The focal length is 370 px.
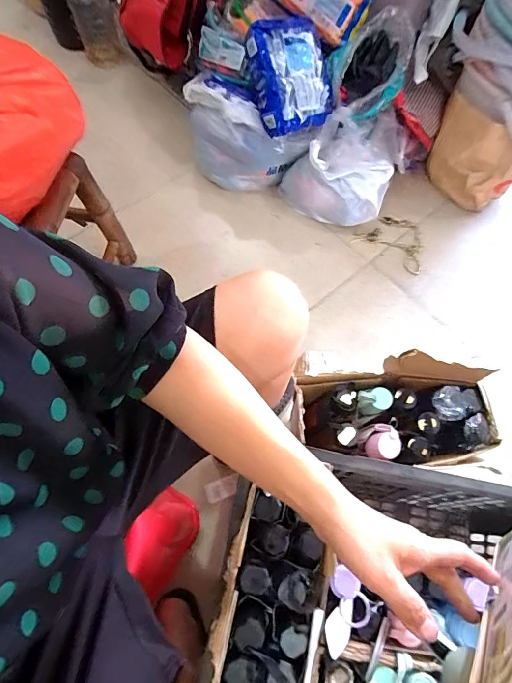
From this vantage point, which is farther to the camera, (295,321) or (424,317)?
(424,317)

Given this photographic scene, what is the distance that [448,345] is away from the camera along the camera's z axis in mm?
927

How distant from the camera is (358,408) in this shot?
620 mm

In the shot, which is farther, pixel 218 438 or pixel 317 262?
pixel 317 262

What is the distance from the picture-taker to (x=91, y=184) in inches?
30.33

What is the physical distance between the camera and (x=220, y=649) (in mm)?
439

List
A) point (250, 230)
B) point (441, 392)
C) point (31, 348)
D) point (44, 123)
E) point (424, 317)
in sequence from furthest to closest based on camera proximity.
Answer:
point (250, 230) → point (424, 317) → point (441, 392) → point (44, 123) → point (31, 348)

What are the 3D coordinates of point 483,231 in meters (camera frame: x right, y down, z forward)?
(0.684, -0.330, 1.092)

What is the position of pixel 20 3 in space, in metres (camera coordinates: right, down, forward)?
(-0.855, -1.234, 1.444)

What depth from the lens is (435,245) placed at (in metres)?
1.051

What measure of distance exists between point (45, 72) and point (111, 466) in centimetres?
57.9

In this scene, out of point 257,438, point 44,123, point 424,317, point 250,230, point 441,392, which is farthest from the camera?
point 250,230

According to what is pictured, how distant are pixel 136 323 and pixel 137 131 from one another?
117.8cm

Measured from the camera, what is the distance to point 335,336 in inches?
37.53

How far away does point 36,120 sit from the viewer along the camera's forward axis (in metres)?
0.527

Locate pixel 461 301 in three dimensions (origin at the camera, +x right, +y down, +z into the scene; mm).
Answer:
(561, -108, 989)

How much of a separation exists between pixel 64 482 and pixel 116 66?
1491 millimetres

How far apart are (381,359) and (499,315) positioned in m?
0.379

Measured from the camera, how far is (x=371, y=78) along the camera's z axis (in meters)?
0.929

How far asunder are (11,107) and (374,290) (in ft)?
2.709

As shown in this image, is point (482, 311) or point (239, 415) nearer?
point (239, 415)

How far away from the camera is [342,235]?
3.556ft

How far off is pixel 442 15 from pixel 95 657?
4.691ft
